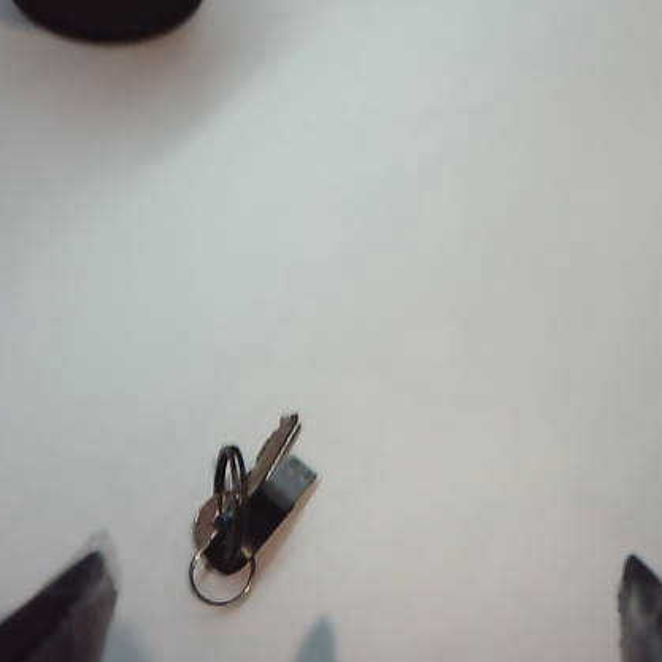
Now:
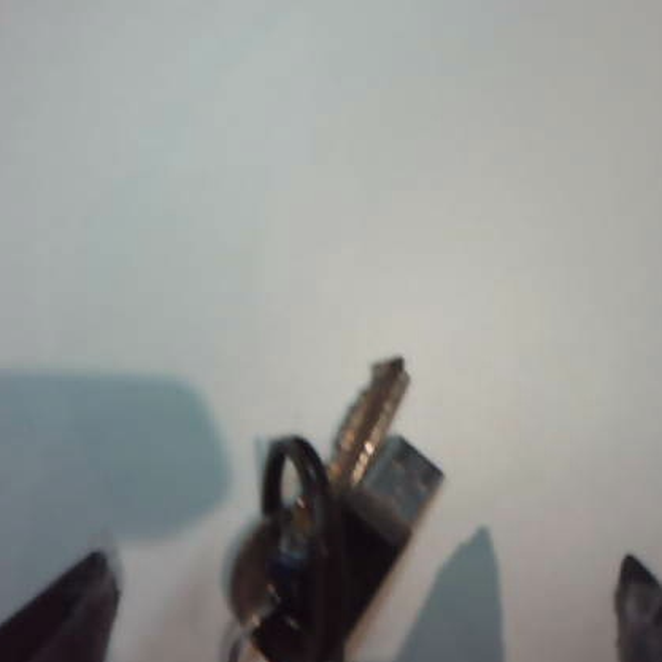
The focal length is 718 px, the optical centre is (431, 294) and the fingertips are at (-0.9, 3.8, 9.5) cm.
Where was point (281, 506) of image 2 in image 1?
[224, 489]
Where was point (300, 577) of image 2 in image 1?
[231, 524]
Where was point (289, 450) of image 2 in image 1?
[229, 458]
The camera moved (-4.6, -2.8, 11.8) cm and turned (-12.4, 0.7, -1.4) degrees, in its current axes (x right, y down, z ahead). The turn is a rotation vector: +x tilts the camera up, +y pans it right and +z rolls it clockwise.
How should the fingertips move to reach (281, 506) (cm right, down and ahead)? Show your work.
Match in image 1: (224, 489)
Lens distortion: small
Corrected for the turn = (224, 489) rotated by (12.4, -0.7, 1.4) degrees = (219, 324)
Shift in y = 324 - 506 = -182 px
Pixels from centre = 324 - 294 = 30 px
Depth = (focal length × move down - pixels from centre × move ahead) / shift = (718 × (-2.8) - 30 × 11.8) / (-182) = (-2010.4 - 354) / (-182) = -2364.4 / (-182) = 13.0 cm
Right of the camera = (x - centre x) × depth / focal length = (281 - 431) × 13.0 / 718 = -2.7 cm
Down from the camera = (y - centre y) × depth / focal length = (506 - 294) × 13.0 / 718 = 3.8 cm
From the fingertips = (right, down, depth) - fingertips = (-2.7, 3.8, 13.0) - (-0.9, 3.8, 9.5) = (-1.8, 0.0, 3.5) cm
Would the fingertips close on that exact spot? no
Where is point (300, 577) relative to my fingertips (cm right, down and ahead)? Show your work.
Match in image 1: (231, 524)
Lens distortion: small
Corrected for the turn = (231, 524) rotated by (12.4, -0.7, 1.4) degrees = (227, 357)
Shift in y = 357 - 577 = -220 px
Pixels from centre = 357 - 294 = 63 px
Depth = (focal length × move down - pixels from centre × move ahead) / shift = (718 × (-2.8) - 63 × 11.8) / (-220) = (-2010.4 - 743.4) / (-220) = -2753.8 / (-220) = 12.5 cm
Right of the camera = (x - centre x) × depth / focal length = (300 - 431) × 12.5 / 718 = -2.3 cm
Down from the camera = (y - centre y) × depth / focal length = (577 - 294) × 12.5 / 718 = 4.9 cm
From the fingertips = (right, down, depth) - fingertips = (-2.3, 4.9, 12.5) - (-0.9, 3.8, 9.5) = (-1.4, 1.1, 3.0) cm
Would the fingertips close on that exact spot? no
